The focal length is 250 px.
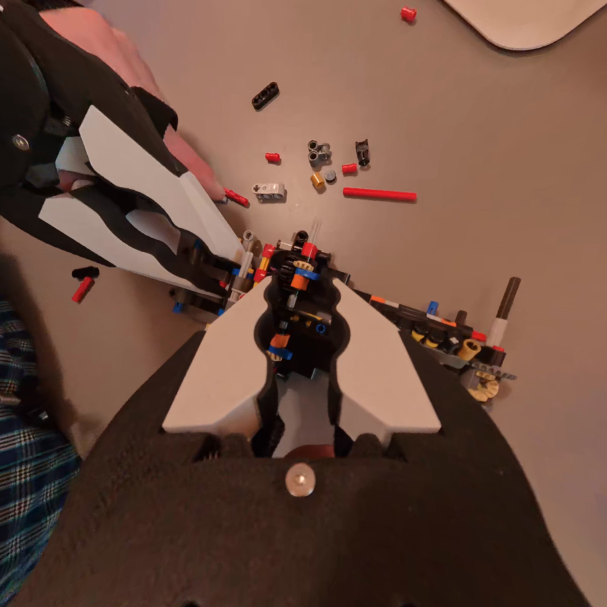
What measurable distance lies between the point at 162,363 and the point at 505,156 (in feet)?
0.901

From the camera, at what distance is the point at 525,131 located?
15.7 centimetres

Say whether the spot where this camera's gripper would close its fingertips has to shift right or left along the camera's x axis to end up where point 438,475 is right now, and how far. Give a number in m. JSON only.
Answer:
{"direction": "right", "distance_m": 0.028}

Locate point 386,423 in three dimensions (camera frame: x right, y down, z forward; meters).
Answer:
(0.021, 0.030, 0.063)

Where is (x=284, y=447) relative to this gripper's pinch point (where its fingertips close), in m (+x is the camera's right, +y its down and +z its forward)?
(-0.013, 0.112, 0.020)

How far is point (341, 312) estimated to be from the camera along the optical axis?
10.3cm

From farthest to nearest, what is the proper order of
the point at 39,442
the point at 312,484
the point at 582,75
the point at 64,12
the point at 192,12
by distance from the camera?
1. the point at 192,12
2. the point at 39,442
3. the point at 582,75
4. the point at 64,12
5. the point at 312,484

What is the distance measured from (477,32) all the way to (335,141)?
0.112m

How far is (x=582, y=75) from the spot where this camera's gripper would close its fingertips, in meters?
0.207

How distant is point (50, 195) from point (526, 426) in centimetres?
28.7

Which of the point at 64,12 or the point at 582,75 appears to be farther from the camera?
the point at 582,75

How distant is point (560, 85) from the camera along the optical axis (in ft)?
0.510

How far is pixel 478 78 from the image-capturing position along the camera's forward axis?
16.6 cm

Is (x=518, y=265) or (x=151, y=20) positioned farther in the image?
(x=151, y=20)

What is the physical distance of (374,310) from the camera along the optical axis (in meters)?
0.105

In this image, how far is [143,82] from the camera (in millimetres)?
151

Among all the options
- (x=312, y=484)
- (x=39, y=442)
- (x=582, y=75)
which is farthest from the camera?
(x=39, y=442)

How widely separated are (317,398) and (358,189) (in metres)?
0.143

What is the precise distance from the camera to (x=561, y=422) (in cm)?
14.1

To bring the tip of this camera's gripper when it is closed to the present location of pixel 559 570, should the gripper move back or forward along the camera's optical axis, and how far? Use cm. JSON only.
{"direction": "back", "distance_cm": 11.0}

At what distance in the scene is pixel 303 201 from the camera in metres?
0.184

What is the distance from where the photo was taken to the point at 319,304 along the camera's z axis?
0.539 ft

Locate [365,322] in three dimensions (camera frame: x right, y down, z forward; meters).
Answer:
(0.024, 0.007, 0.098)

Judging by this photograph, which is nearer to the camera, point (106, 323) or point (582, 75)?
point (582, 75)

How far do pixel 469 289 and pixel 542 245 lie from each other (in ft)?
0.155

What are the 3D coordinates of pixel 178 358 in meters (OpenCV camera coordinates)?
(-0.040, 0.018, 0.081)

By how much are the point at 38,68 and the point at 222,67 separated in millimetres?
153
